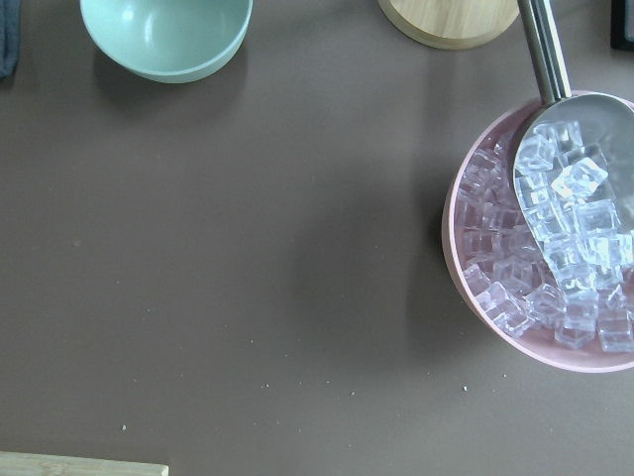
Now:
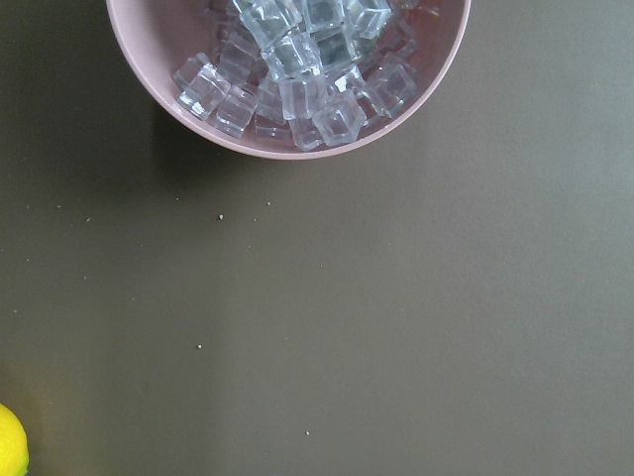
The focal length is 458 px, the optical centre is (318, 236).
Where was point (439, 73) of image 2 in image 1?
out of view
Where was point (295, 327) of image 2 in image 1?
out of view
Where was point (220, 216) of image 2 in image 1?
[464, 387]
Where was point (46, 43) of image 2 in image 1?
[317, 240]
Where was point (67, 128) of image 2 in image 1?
[335, 312]
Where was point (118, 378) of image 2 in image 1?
out of view
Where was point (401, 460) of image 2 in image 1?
out of view
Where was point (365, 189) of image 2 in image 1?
hidden
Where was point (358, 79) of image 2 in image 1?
[624, 296]
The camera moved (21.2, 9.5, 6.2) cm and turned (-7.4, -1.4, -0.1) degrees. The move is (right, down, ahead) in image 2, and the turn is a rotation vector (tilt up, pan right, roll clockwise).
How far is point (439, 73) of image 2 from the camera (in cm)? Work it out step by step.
Match in image 1: out of view, so can't triangulate
Estimated depth ~ 25.2 cm
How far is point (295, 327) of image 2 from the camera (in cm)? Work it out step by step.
Match in image 1: out of view, so can't triangulate
Estimated depth ~ 35.1 cm
